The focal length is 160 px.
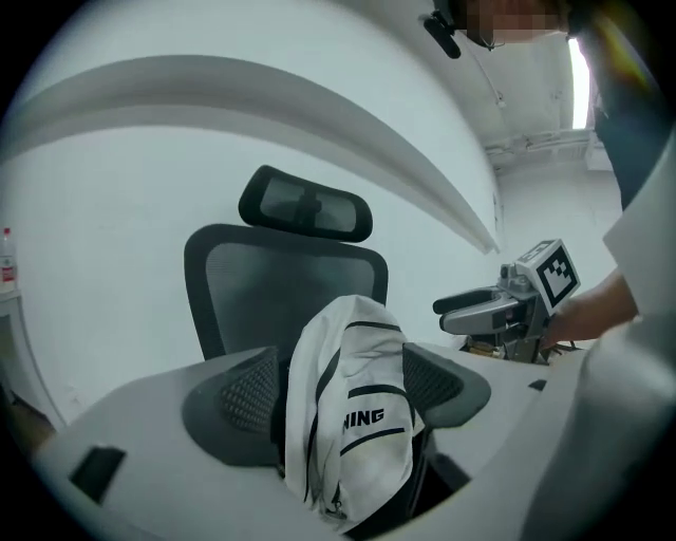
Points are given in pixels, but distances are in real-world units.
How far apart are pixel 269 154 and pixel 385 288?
57.2cm

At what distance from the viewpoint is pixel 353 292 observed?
1.540 feet

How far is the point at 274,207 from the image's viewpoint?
0.34 meters

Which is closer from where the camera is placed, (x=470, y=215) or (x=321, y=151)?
(x=321, y=151)

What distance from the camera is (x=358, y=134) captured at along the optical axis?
0.52 meters

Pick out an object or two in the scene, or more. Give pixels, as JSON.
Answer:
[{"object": "bag", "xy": [355, 412]}]

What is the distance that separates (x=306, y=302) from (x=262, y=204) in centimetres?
25.6

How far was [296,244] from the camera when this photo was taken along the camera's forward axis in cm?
38.3

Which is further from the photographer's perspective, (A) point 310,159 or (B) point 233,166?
(A) point 310,159

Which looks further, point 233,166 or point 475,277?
point 475,277

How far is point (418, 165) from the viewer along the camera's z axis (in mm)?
637

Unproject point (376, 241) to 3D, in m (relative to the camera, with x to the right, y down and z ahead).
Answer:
(0.154, -0.115, 0.630)

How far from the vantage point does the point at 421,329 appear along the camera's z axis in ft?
2.73

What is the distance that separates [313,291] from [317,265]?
0.07 m

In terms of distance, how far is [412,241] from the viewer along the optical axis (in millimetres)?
761

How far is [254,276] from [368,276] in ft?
1.09

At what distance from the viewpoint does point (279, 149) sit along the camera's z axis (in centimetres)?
42.1

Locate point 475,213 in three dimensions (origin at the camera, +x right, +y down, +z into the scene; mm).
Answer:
(1080, -439, 988)
